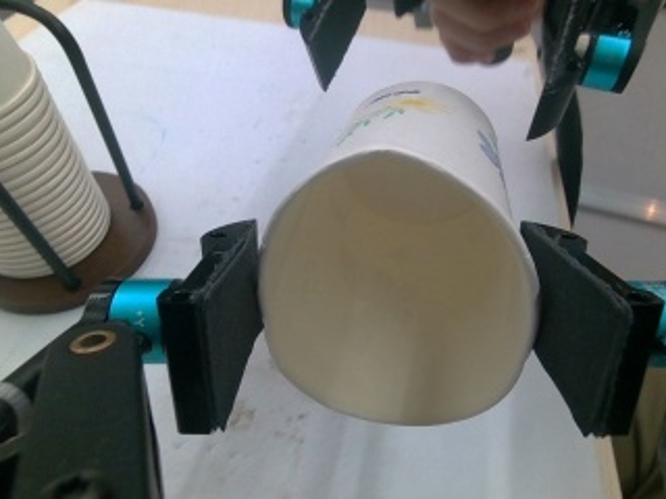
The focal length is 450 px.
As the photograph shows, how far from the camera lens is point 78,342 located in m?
0.067

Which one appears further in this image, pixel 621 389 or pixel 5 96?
pixel 5 96

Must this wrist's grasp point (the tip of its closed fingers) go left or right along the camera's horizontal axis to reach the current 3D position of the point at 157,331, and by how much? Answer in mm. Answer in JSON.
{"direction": "left", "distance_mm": 43}

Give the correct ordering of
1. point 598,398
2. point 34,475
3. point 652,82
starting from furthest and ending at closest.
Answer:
point 652,82, point 598,398, point 34,475

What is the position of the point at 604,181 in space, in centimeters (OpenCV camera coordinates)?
(69.8, -17.4, 113.1)

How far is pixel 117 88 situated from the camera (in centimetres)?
39.7

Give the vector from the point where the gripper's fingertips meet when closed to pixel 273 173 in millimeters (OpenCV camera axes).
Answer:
(-57, -63, 221)

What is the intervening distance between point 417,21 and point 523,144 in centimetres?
22.9

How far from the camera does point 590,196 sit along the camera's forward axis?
1.097 meters

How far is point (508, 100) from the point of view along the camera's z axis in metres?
0.409

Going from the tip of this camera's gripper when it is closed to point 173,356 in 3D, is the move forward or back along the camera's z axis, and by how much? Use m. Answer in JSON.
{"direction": "back", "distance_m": 0.038}

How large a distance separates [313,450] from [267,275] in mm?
149

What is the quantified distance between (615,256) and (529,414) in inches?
36.63

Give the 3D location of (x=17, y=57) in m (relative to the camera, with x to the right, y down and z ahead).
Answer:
(-0.137, -0.084, 0.200)

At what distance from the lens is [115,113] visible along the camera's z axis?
0.374 m

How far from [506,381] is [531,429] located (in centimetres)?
16.2

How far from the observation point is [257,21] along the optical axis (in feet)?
1.600

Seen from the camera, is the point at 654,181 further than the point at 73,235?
Yes

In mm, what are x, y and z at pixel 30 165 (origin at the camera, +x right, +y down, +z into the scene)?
(-140, -39, 213)

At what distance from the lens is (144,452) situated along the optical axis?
0.165 feet

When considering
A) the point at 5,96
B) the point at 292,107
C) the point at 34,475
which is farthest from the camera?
the point at 292,107

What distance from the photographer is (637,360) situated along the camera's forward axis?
64 mm

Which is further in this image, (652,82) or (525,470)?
(652,82)

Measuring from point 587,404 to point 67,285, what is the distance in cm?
25.6

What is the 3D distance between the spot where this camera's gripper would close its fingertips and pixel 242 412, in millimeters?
143

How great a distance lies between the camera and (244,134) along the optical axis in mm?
363

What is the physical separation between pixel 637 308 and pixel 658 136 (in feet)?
5.018
